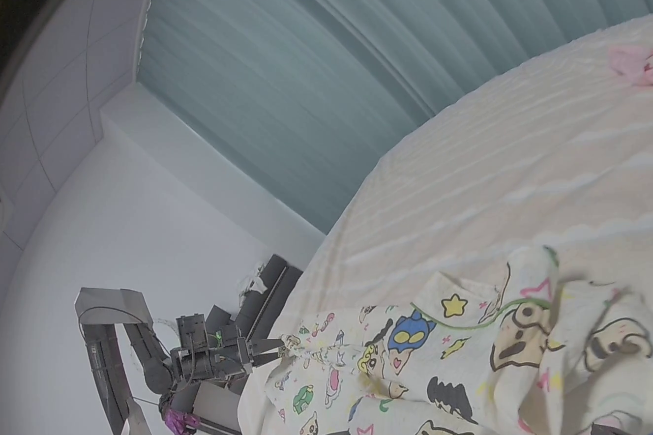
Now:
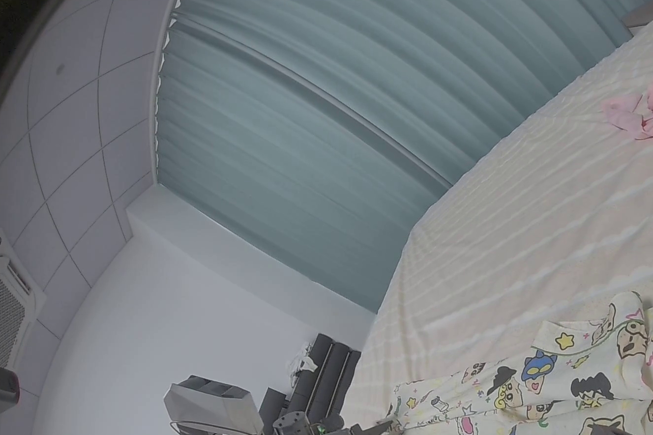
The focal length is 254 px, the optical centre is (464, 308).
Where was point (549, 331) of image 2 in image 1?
[437, 287]
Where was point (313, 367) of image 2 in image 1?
[262, 289]
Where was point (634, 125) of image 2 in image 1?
[635, 67]
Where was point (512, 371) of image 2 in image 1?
[386, 330]
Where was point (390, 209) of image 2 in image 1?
[365, 131]
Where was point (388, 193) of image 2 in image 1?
[366, 113]
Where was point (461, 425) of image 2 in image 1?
[330, 378]
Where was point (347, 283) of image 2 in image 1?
[311, 205]
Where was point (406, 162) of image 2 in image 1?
[391, 82]
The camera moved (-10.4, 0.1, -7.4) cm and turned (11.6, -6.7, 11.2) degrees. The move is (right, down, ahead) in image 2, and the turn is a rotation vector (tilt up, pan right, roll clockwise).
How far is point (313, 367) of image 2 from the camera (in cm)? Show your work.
Same point in image 1: (262, 289)
Lens distortion: too large to triangulate
Estimated depth ≈ 201.4 cm
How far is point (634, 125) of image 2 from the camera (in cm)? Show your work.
Same point in image 1: (635, 67)
Lens distortion: too large to triangulate
Estimated depth ≈ 34.3 cm
